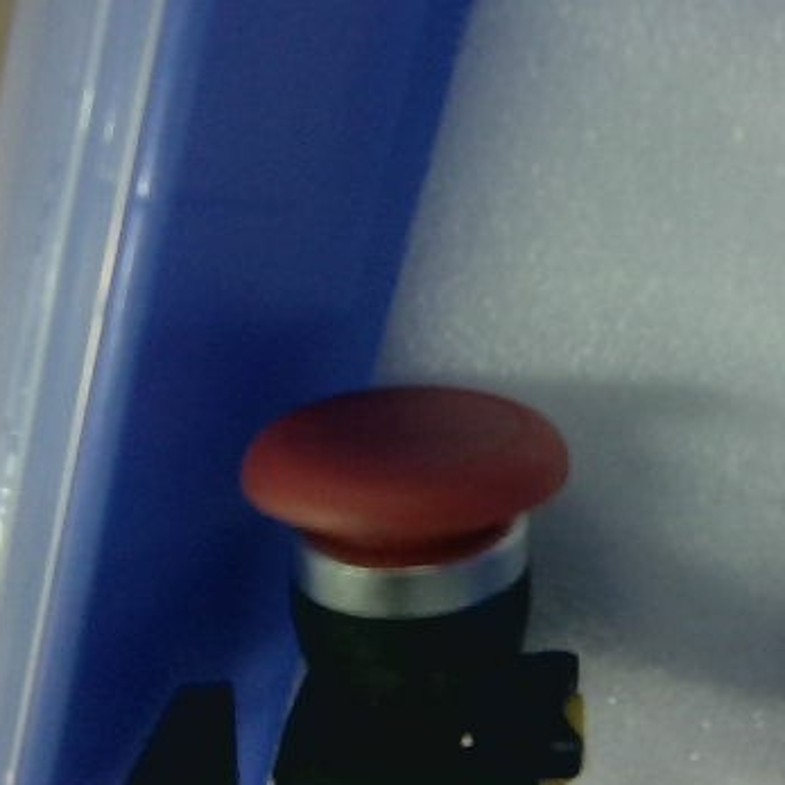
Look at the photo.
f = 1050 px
Say whether the red-capped button seen at (401, 473) is left of the gripper.
Answer: Yes
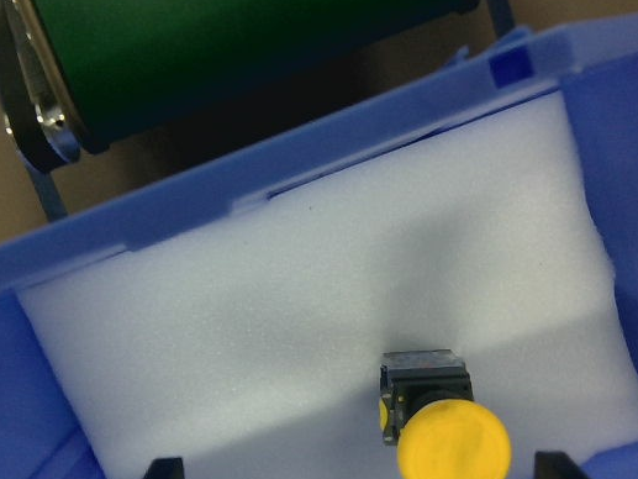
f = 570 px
Say whether the yellow button seen at (454, 446) is left of the gripper.
Answer: No
